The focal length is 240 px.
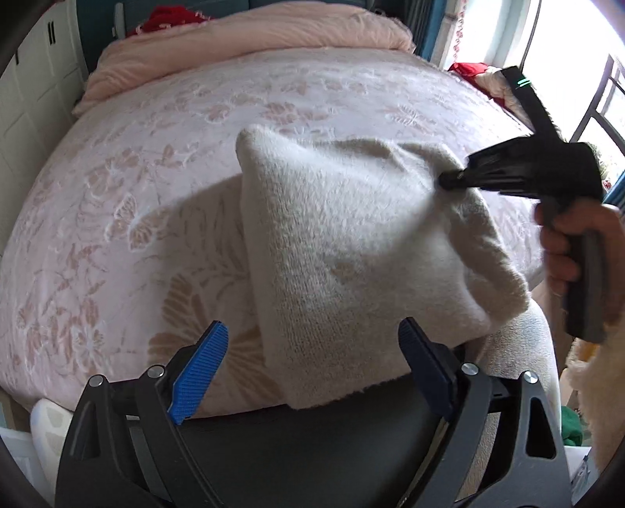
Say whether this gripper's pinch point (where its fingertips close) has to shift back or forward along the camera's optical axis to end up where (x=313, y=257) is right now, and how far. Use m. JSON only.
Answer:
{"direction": "forward", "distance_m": 0.028}

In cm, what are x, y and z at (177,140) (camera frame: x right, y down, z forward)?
(-23.3, -19.6, 33.7)

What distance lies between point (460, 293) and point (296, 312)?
0.129 meters

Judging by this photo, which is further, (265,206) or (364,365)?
(265,206)

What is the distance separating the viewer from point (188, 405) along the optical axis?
0.064m

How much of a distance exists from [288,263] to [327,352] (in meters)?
0.062

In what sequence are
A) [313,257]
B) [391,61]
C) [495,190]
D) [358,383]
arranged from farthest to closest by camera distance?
[391,61] > [495,190] > [313,257] > [358,383]

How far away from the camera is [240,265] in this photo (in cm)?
22.0

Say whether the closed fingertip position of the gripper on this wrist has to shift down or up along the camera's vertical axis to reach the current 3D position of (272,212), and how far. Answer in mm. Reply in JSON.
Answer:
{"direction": "up", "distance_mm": 65}

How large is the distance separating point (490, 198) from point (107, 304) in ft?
1.769

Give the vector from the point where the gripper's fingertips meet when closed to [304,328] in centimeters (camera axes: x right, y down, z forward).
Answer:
(-0.4, 1.0, 1.0)

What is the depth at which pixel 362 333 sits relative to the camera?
14.2cm

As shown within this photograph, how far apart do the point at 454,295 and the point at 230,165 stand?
0.301m

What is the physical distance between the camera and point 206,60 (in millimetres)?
639

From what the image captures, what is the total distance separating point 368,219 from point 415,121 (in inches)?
15.48

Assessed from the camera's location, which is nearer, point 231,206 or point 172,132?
point 231,206

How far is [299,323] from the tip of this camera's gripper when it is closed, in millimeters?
15

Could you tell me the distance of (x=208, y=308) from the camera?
0.644 ft

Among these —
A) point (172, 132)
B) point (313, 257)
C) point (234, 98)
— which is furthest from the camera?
point (234, 98)

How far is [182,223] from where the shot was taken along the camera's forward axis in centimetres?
24.3

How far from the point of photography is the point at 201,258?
0.728ft

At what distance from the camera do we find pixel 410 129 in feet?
1.291

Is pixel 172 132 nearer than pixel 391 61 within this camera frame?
Yes

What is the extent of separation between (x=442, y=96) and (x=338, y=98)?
0.433 metres

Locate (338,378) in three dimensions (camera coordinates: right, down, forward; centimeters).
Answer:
(1.6, 7.6, 13.2)

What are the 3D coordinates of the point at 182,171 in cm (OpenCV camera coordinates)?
(-18.3, -11.8, 29.2)

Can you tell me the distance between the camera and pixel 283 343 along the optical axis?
0.138m
